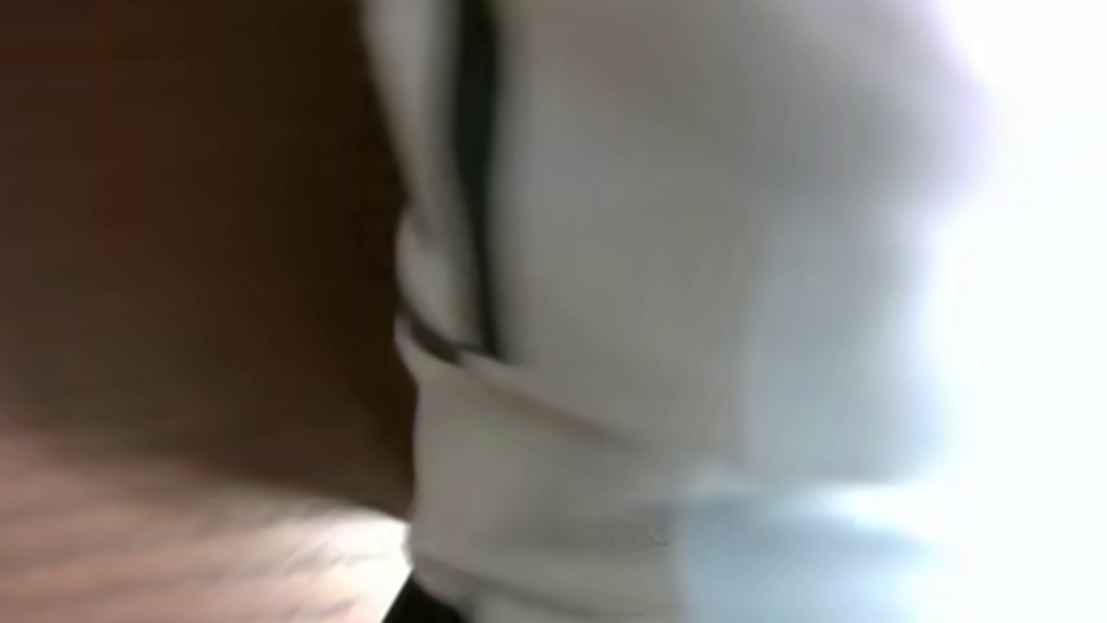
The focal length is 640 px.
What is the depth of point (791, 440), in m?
0.103
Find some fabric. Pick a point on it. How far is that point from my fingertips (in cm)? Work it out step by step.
Where the fingertips would meet: pixel (471, 575), depth ≈ 9.5 cm
Fabric: pixel (700, 159), depth ≈ 8.4 cm
Forward = object depth − fingertip depth = 8.4 − 9.5 = -1.1 cm
Right of the fingertips ≈ 3.0 cm
Down from the fingertips ≈ -5.9 cm
Total distance = √(forward² + right² + down²) = √((-1.1)² + 3.0² + (-5.9)²) = 6.7 cm
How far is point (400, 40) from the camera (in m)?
0.076
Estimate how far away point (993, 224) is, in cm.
9.6
